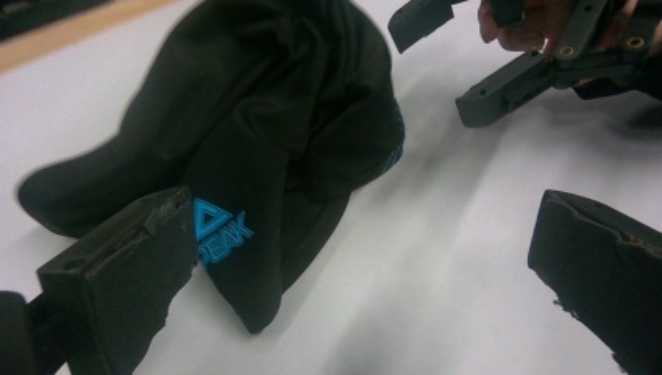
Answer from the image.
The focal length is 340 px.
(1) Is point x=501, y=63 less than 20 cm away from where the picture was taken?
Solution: No.
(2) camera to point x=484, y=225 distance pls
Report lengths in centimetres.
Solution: Roughly 20.5 cm.
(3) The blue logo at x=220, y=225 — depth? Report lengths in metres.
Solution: 0.154 m, roughly.
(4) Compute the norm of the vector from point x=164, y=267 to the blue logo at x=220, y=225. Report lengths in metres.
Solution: Around 0.082 m, point to point.
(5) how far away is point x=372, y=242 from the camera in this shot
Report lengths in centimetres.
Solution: The camera is 19.3 cm from point x=372, y=242.
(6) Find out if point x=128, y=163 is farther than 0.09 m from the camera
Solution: Yes.
